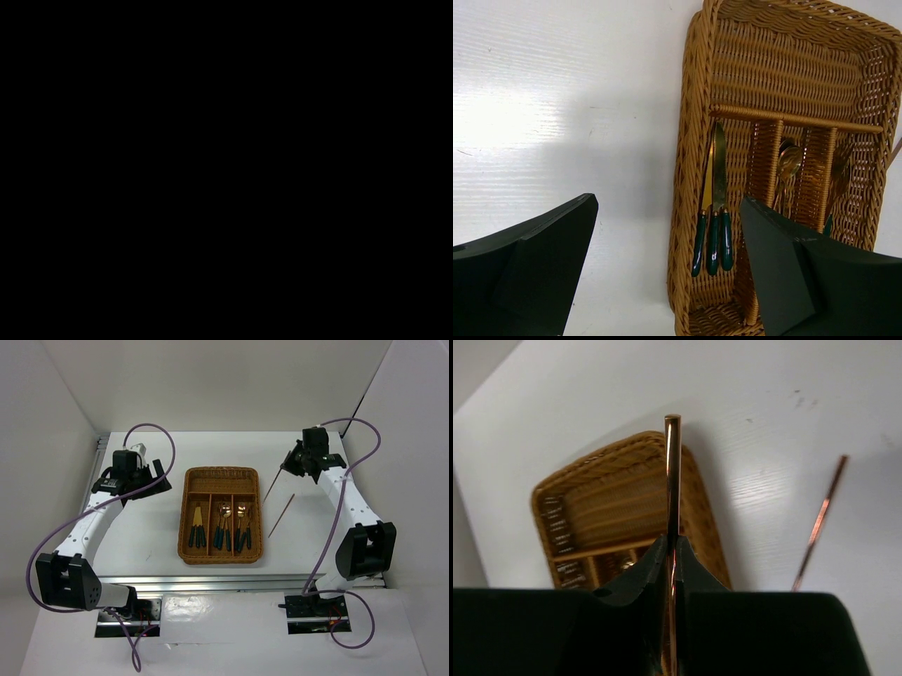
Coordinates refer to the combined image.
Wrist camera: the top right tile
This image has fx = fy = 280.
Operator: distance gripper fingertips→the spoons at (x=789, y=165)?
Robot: 0.259 metres.
